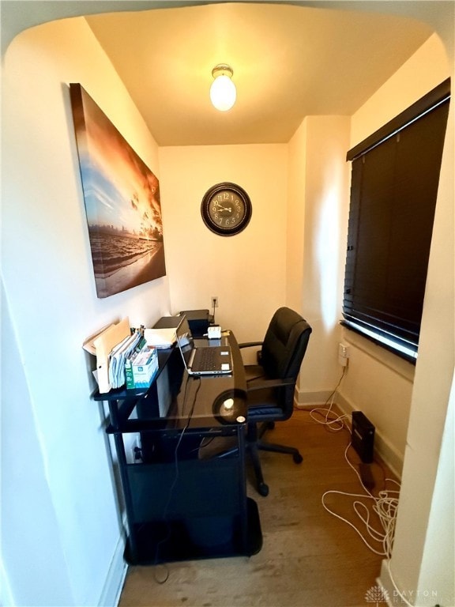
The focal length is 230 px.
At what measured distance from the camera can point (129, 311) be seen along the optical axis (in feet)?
4.48

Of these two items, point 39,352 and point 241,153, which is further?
point 241,153

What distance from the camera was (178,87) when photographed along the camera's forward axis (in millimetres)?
1439

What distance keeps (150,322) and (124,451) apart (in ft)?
3.07

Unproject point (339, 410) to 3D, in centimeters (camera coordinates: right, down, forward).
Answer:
(104, 99, 214)

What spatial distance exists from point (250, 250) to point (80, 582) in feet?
7.67

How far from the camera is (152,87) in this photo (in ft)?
4.69

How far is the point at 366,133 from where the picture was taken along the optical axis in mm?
1688

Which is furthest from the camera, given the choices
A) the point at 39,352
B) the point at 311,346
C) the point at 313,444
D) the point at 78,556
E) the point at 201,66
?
the point at 311,346

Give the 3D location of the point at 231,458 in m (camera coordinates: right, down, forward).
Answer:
(0.02, 0.71, 1.06)

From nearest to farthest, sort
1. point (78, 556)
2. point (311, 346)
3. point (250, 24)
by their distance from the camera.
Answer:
point (78, 556) < point (250, 24) < point (311, 346)

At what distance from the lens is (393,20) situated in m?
1.05

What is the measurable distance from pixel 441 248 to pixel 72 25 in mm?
1575

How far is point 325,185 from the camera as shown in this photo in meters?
1.92

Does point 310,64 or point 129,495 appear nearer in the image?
point 129,495

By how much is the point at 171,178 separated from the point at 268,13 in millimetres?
1470

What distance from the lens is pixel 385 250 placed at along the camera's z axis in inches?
61.2

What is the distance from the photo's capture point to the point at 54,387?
725mm

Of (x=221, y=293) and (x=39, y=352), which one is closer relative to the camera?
(x=39, y=352)

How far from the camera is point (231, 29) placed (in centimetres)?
107

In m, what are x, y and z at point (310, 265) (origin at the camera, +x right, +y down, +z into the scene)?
(0.72, -0.33, 2.03)

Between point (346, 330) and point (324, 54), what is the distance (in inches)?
72.8

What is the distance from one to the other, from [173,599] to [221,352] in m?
1.11
